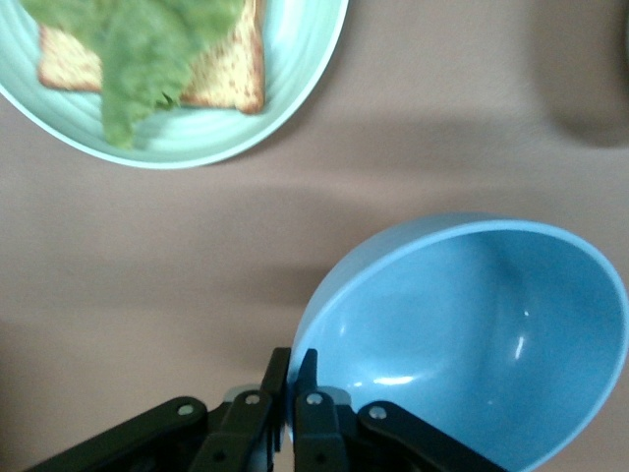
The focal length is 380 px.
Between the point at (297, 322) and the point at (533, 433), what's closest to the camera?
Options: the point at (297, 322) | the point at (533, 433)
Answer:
the point at (533, 433)
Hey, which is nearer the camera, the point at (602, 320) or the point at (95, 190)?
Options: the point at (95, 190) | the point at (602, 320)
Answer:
the point at (602, 320)
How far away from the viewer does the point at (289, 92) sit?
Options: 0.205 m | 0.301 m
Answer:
0.205 m
